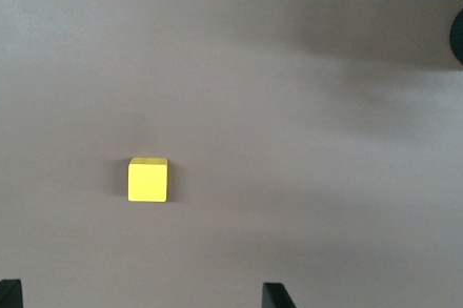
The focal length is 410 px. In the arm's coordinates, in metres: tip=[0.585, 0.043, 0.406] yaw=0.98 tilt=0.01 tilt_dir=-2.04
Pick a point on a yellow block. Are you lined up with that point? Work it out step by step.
Yellow block: pixel (147, 171)
Going straight down, the gripper lands at: (165, 153)
Error right in the image ≈ -0.022 m
Error up in the image ≈ -0.017 m
Image right, in the arm's axes = (cos(yaw), sin(yaw)) = (cos(0.98), sin(0.98)) = (0.557, 0.830)
Image up, in the arm's axes = (-sin(yaw), cos(yaw)) = (-0.830, 0.557)
Move = error right × image right + error up × image up = -0.022 × (0.557, 0.830) + (-0.017) × (-0.830, 0.557) = (0.002, -0.028) m
New position = tip + move = (0.585, 0.043) + (0.002, -0.028) = (0.587, 0.015) m
Distance to move = √(0.002² + (-0.028)²) = 0.028 m
Lined up (within 0.02 m)? 0.028 ≥ 0.02, so no
